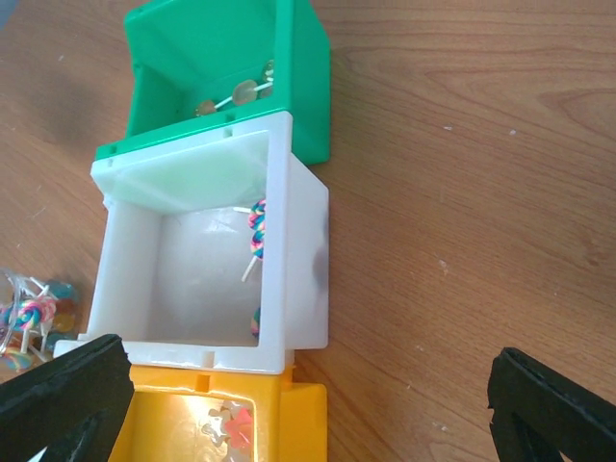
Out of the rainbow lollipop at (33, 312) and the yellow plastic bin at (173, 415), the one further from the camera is the rainbow lollipop.
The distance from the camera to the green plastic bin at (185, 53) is 29.5 cm.
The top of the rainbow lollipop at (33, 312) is 4.0 cm above the work surface.
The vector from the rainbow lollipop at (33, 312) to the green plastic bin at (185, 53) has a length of 23.5 cm.
